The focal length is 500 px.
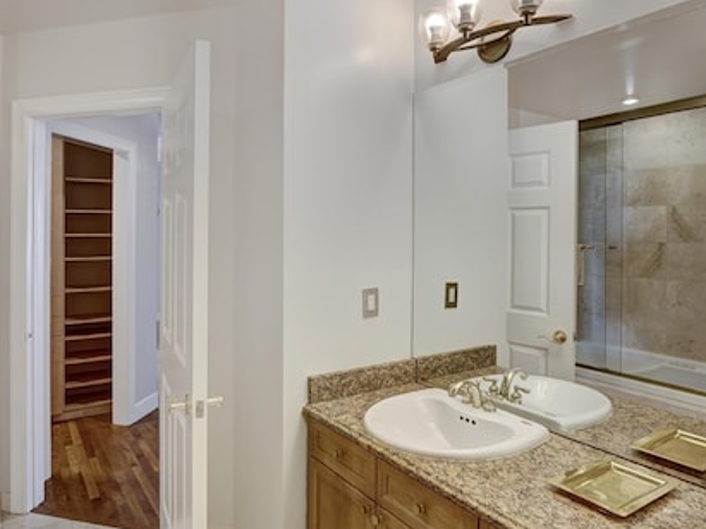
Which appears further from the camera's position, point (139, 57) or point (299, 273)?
point (139, 57)

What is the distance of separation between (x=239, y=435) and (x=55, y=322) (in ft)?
7.50

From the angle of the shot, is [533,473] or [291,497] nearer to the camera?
[533,473]

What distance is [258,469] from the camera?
1927mm

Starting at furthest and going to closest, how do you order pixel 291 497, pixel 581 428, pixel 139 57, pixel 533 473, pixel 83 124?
pixel 83 124, pixel 139 57, pixel 291 497, pixel 581 428, pixel 533 473

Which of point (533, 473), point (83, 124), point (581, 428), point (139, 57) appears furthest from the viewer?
point (83, 124)

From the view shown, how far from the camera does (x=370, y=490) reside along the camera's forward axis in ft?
4.95

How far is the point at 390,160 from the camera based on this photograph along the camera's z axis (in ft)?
6.69

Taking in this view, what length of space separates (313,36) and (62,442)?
120 inches

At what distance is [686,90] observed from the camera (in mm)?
1331

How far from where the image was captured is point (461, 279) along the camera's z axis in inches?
77.6

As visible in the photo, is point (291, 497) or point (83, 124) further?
point (83, 124)

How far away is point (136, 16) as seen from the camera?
2.23 m

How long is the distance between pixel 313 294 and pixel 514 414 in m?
0.78

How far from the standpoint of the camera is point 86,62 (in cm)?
228

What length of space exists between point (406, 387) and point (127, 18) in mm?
2057

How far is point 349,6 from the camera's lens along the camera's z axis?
1.92 metres

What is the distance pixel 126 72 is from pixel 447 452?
2113 mm

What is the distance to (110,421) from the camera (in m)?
3.59

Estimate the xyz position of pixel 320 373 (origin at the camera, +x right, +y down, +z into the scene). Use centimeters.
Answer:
(-13, 41, 184)

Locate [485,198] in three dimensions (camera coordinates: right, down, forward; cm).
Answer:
(47, -24, 188)

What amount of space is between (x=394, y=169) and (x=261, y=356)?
3.00 ft

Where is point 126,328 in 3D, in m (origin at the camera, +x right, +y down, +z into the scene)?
(-1.66, 0.47, 3.48)
